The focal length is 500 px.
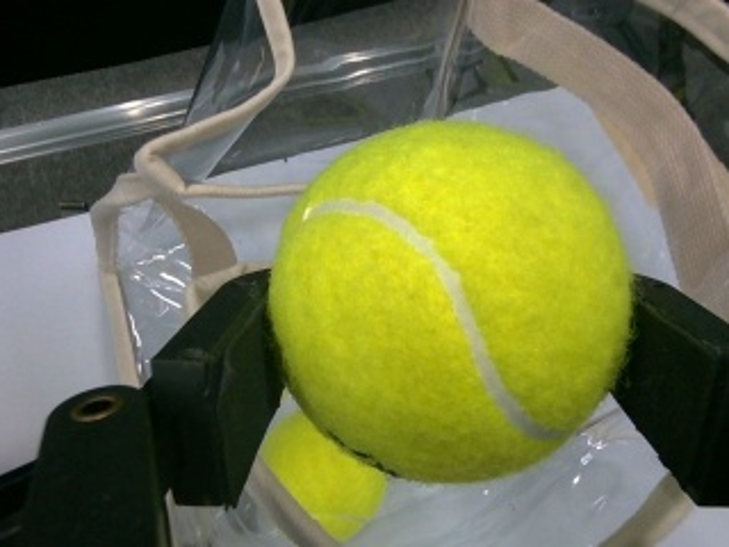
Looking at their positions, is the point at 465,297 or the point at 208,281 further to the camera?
the point at 208,281

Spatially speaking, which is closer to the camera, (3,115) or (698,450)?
(698,450)

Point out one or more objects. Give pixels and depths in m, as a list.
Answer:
- tennis ball (454, 299): 0.066 m

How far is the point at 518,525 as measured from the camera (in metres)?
0.273

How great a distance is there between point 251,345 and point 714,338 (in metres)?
0.070

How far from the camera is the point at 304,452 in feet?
0.757

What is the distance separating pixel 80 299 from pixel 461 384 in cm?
32.5

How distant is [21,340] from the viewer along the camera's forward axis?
31.8 cm

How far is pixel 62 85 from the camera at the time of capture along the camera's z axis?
4.125ft

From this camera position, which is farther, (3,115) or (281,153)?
(3,115)

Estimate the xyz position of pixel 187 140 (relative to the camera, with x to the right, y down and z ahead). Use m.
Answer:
(-0.055, -0.042, 0.160)

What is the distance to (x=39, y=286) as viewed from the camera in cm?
33.2

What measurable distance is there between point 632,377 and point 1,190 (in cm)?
138.4

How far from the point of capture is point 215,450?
7.0 cm

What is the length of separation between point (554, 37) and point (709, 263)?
10.8 cm

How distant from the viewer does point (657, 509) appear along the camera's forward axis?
0.251ft

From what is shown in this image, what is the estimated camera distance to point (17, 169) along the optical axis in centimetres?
117.5

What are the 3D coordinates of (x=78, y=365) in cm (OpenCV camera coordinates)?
(-17.3, 5.6, 31.3)
